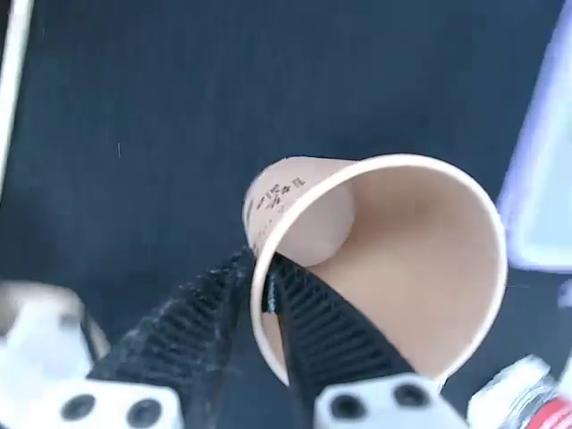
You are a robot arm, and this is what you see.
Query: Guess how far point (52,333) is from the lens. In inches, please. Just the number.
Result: 9.5
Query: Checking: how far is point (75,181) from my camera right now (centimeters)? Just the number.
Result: 24.4
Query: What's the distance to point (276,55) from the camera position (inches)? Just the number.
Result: 10.3
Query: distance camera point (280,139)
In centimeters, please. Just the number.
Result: 27.5
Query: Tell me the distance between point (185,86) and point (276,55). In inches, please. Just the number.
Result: 2.4
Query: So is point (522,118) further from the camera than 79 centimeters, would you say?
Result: no
